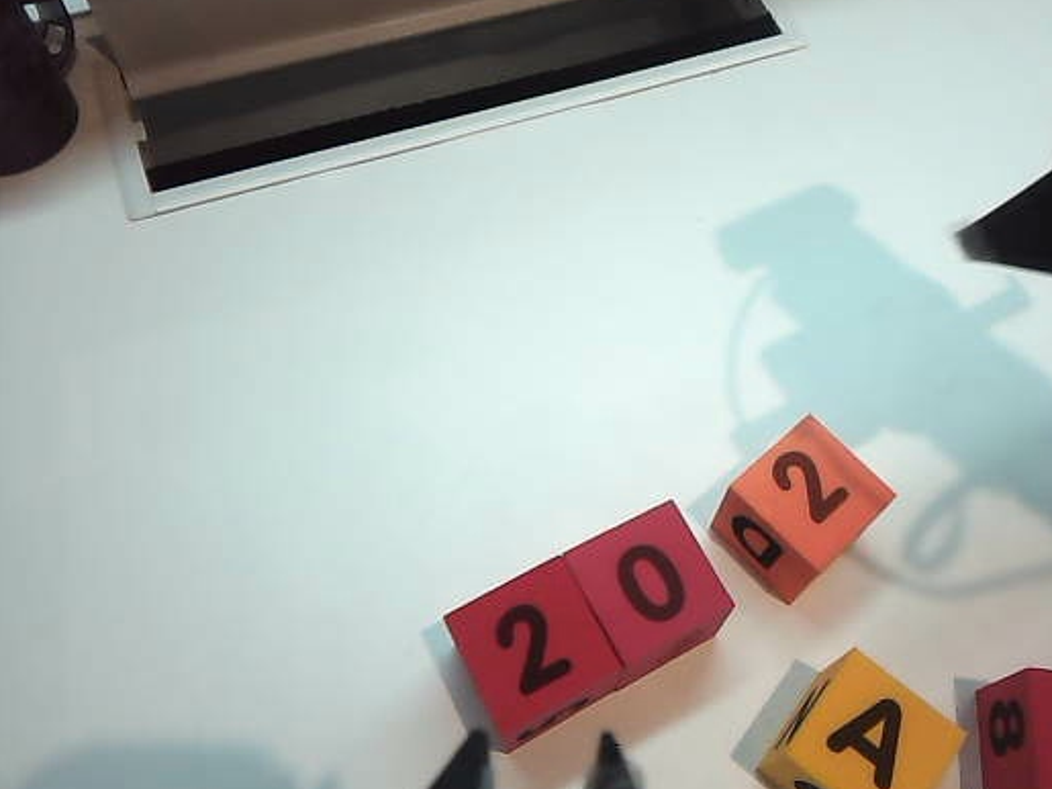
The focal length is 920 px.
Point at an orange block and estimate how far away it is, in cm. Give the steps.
Position in the image: (807, 497)
Edges: (743, 563), (852, 453)
Size in pixels = sqrt((852 - 743)^2 + (563 - 453)^2) = 155 px
Actual size: about 7.0 cm
Depth = focal length * actual size / size in pixels = 920 * 7.0 / 155 = 41.5 cm
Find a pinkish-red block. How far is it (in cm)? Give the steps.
Position in the image: (658, 597)
Edges: (597, 617), (707, 562)
Size in pixels = sqrt((707 - 597)^2 + (617 - 562)^2) = 123 px
Actual size: about 4.8 cm
Depth = focal length * actual size / size in pixels = 920 * 4.8 / 123 = 35.9 cm
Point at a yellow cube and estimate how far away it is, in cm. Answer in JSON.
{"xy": [863, 753], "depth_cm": 34.0}
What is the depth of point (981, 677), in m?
0.407
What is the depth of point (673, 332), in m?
0.474
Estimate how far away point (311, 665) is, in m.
0.385
